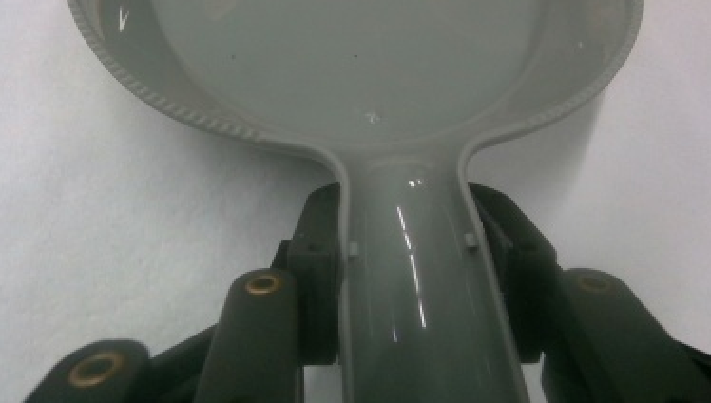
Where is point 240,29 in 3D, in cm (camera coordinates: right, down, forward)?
(-4.6, -7.0, 16.6)

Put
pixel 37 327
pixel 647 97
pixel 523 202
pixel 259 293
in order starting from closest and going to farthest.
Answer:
pixel 259 293, pixel 37 327, pixel 523 202, pixel 647 97

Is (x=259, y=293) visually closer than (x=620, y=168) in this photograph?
Yes

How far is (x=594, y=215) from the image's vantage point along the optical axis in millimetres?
157

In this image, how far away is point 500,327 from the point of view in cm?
7.4

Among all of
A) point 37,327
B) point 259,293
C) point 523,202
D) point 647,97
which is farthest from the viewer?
point 647,97

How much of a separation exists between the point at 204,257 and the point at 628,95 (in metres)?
0.190

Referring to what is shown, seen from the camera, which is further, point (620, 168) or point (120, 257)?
point (620, 168)

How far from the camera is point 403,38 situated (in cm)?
17.0

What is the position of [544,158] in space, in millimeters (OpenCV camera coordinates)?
(77, -17, 165)

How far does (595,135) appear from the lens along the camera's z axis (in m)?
0.171

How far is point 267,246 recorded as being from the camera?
142mm

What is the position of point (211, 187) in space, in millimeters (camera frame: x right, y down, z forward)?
(-52, -5, 152)

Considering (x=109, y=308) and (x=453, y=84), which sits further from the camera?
(x=453, y=84)

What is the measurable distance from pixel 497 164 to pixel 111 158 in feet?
0.482

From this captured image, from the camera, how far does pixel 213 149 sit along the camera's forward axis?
155mm

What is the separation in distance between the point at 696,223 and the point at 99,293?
0.221 metres

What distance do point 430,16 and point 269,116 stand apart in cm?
8.3

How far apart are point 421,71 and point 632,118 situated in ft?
0.316

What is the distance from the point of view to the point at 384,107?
6.28 inches

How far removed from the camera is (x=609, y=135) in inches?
6.74

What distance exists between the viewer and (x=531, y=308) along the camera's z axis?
76 millimetres

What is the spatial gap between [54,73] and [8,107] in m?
0.021
